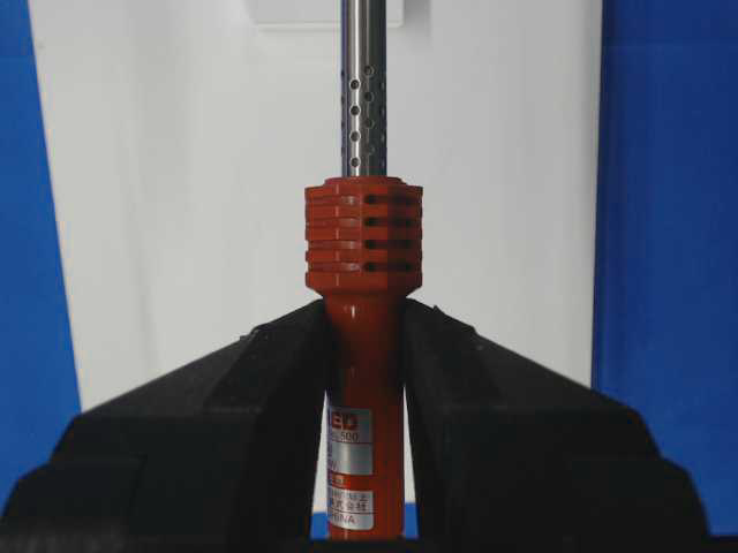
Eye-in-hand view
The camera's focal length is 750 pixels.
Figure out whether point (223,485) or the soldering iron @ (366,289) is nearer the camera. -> Point (223,485).
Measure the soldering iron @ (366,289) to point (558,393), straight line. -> 62 mm.
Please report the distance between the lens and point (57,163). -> 300 mm.
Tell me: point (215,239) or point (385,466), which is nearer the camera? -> Point (385,466).
